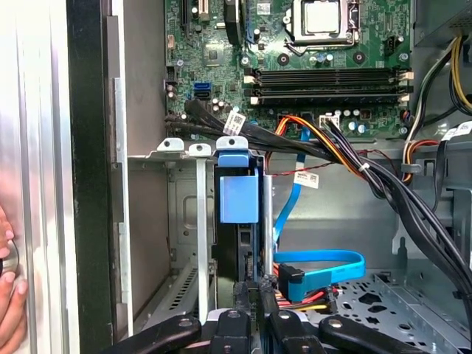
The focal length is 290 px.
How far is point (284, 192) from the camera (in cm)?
31.6
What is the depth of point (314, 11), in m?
0.29
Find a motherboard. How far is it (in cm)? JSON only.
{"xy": [317, 60], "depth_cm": 29.1}
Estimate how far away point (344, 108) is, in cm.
28.7
